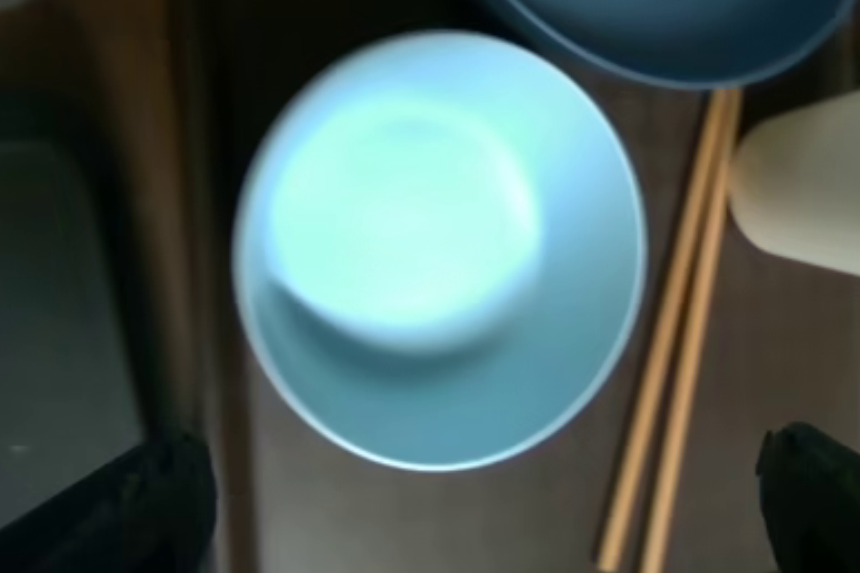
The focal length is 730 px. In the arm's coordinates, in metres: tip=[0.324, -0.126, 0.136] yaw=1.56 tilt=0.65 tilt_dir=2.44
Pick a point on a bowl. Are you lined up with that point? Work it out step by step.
Bowl: pixel (442, 239)
Spot straight below the gripper: (290, 332)
Offset right in the image ≈ 0.052 m
Offset up in the image ≈ 0.027 m
Image right, in the arm's axes = (cos(yaw), sin(yaw)) = (cos(1.56), sin(1.56)) = (0.011, 1.000)
Image up, in the arm's axes = (-sin(yaw), cos(yaw)) = (-1.000, 0.011)
Move = offset right × image right + offset up × image up = 0.052 × (0.011, 1.000) + 0.027 × (-1.000, 0.011) = (-0.026, 0.052) m
Target = tip + move = (0.324, -0.126) + (-0.026, 0.052) = (0.298, -0.074) m
Length of the move = √((-0.026)² + 0.052²) = 0.058 m
Lined up (within 0.02 m)? 0.058 ≥ 0.02, so no
